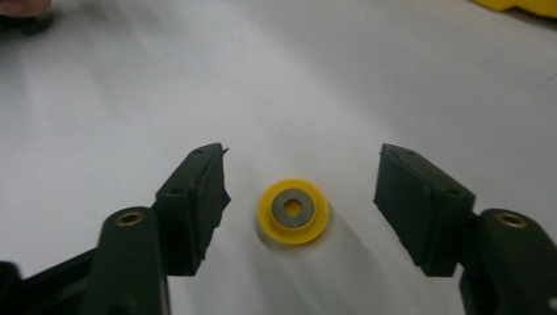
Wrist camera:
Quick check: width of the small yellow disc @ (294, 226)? 1.1 inches.
